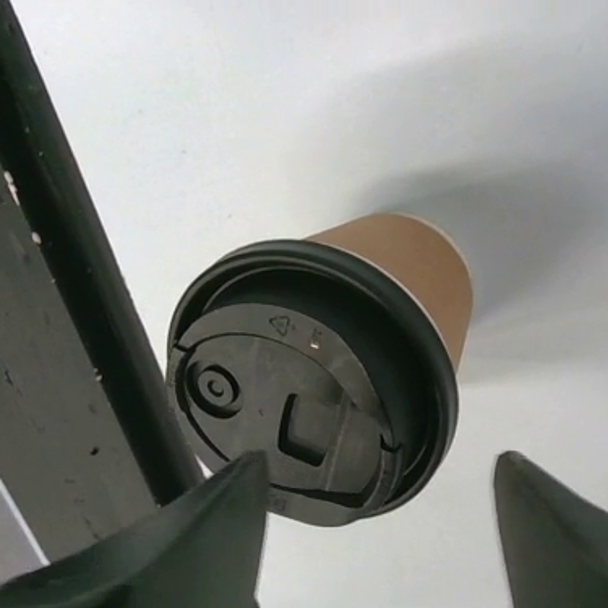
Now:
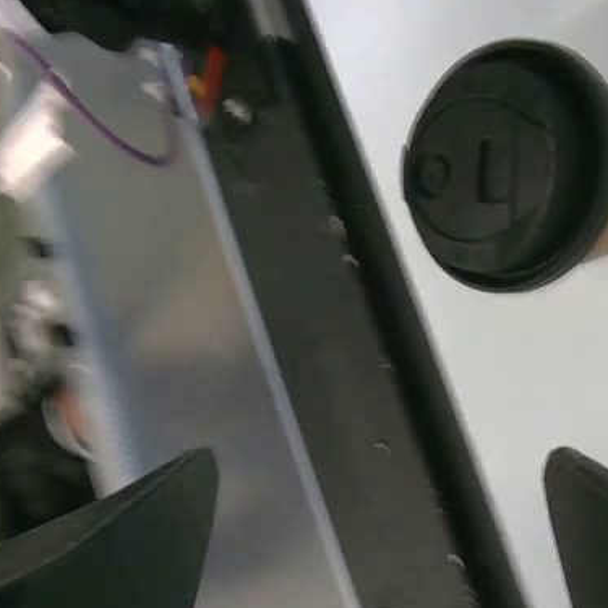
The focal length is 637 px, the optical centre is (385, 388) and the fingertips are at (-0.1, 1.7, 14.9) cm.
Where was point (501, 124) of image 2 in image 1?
[306, 375]
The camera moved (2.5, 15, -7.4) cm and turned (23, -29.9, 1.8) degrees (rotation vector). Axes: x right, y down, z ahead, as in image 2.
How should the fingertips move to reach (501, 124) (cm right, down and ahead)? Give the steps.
In image 1: (306, 375)
Lens distortion: small
Without the rotation = (306, 375) rotated by (-23, 29.9, -1.8) degrees = (671, 657)
Disparity in y = 657 - 124 = 533 px
Pixels from centre = 657 - 388 = 269 px
Depth = (focal length * move down - pixels from centre * move ahead) / disparity = (637 * 15 - 269 * (-7.4)) / 533 = (9555 - (-1990.6)) / 533 = 11545.6 / 533 = 21.7 cm
Right of the camera = (x - centre x) * depth / focal length = (501 - 385) * 21.7 / 637 = 4.0 cm
Down from the camera = (y - centre y) * depth / focal length = (124 - 388) * 21.7 / 637 = -9.0 cm
From the fingertips = (right, down, depth) - fingertips = (4.0, -9.0, 21.7) - (-0.1, 1.7, 14.9) = (4.1, -10.7, 6.8) cm
Between the fingers? no
